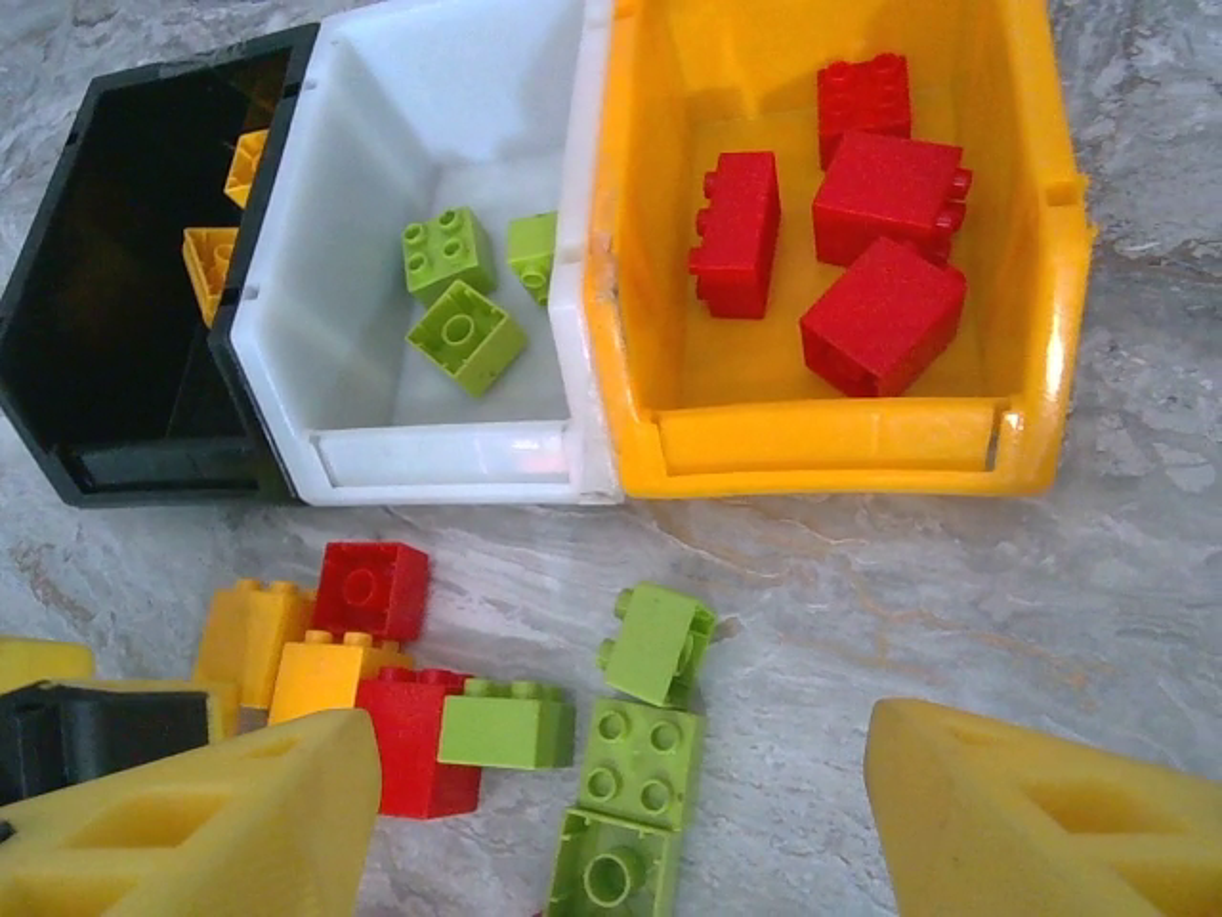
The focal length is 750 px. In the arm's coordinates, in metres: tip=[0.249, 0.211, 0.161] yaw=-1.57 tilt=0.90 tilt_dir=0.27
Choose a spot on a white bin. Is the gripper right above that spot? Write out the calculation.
White bin: pixel (384, 134)
Spot straight below the gripper: (782, 761)
Offset right in the image ~ -0.127 m
Offset up in the image ~ 0.241 m
Image right, in the arm's axes = (cos(yaw), sin(yaw)) = (cos(-1.57), sin(-1.57)) = (0.001, -1.000)
Image up, in the arm's axes = (-sin(yaw), cos(yaw)) = (1.000, 0.001)
Move = offset right * image right + offset up * image up = -0.127 * (0.001, -1.000) + 0.241 * (1.000, 0.001) = (0.241, 0.127) m
Goal = tip + move = (0.249, 0.211) + (0.241, 0.127) = (0.490, 0.338) m
Distance to move = sqrt(0.241**2 + 0.127**2) = 0.272 m
Lined up (within 0.02 m)? 0.272 >= 0.02, so no
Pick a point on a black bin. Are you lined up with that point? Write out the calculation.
Black bin: pixel (96, 308)
Spot straight below the gripper: (782, 761)
Offset right in the image ~ -0.256 m
Offset up in the image ~ 0.182 m
Image right, in the arm's axes = (cos(yaw), sin(yaw)) = (cos(-1.57), sin(-1.57)) = (0.001, -1.000)
Image up, in the arm's axes = (-sin(yaw), cos(yaw)) = (1.000, 0.001)
Move = offset right * image right + offset up * image up = -0.256 * (0.001, -1.000) + 0.182 * (1.000, 0.001) = (0.182, 0.256) m
Goal = tip + move = (0.249, 0.211) + (0.182, 0.256) = (0.431, 0.467) m
Distance to move = sqrt(0.182**2 + 0.256**2) = 0.314 m
Lined up (within 0.02 m)? 0.314 >= 0.02, so no
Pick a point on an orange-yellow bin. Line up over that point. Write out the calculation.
Orange-yellow bin: pixel (821, 436)
Spot straight below the gripper: (782, 761)
Offset right in the image ~ 0.026 m
Offset up in the image ~ 0.083 m
Image right, in the arm's axes = (cos(yaw), sin(yaw)) = (cos(-1.57), sin(-1.57)) = (0.001, -1.000)
Image up, in the arm's axes = (-sin(yaw), cos(yaw)) = (1.000, 0.001)
Move = offset right * image right + offset up * image up = 0.026 * (0.001, -1.000) + 0.083 * (1.000, 0.001) = (0.083, -0.026) m
Goal = tip + move = (0.249, 0.211) + (0.083, -0.026) = (0.332, 0.185) m
Distance to move = sqrt(0.083**2 + (-0.026)**2) = 0.087 m
Already lined up (within 0.02 m)? 0.087 >= 0.02, so no
